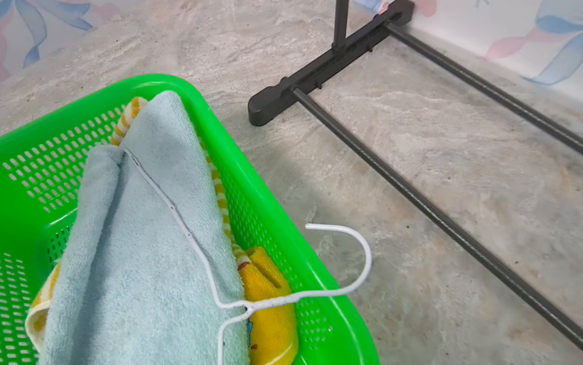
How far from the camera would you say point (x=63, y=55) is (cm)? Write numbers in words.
Fifty-four centimetres.
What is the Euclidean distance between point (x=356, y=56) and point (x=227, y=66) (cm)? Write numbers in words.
Nineteen centimetres.
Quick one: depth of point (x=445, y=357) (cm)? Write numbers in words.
Twenty-nine centimetres.
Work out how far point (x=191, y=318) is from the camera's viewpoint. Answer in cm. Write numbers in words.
Twenty-three centimetres.
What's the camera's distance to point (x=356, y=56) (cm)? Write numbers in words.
Fifty centimetres.
